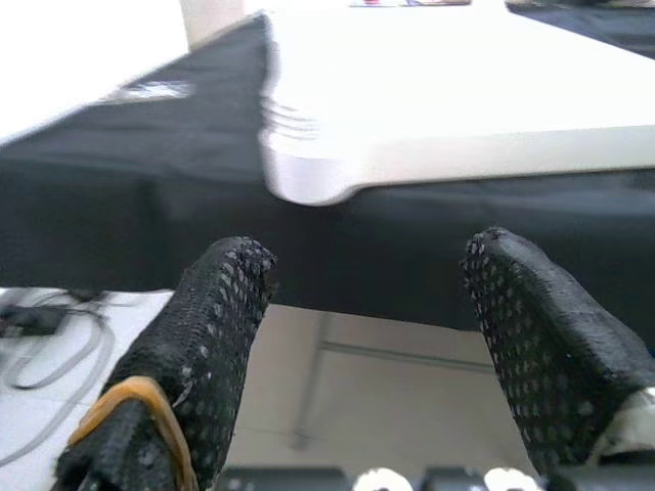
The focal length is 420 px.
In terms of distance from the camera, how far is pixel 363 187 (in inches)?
9.56

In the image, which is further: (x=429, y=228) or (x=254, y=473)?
(x=429, y=228)

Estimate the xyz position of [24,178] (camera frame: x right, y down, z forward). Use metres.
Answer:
(-0.218, -0.045, 0.296)

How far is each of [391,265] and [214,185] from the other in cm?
12.3

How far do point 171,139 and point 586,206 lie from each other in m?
0.282

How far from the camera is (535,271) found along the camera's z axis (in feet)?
0.239

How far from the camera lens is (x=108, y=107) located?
383mm

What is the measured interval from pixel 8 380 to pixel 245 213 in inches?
43.35

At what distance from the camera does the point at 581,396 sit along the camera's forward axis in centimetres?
5.9

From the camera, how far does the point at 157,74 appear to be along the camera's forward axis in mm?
477

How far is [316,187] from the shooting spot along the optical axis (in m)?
0.229

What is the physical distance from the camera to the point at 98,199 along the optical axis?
28.9cm

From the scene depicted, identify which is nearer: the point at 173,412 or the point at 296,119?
the point at 173,412

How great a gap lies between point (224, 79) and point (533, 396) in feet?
1.491

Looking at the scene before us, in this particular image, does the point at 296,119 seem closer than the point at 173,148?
Yes

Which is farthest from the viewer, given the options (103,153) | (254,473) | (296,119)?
(103,153)

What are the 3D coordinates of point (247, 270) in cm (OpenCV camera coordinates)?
(-1.6, 0.6, 8.6)

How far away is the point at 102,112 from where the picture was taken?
14.68 inches

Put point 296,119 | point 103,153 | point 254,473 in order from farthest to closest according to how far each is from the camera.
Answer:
point 103,153 → point 296,119 → point 254,473

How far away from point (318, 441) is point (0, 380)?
80.5cm

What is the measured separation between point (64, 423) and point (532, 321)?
110.5 centimetres

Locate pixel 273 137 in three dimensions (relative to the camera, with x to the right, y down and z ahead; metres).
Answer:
(-0.028, -0.055, 0.221)

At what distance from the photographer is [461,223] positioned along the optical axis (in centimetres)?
23.9
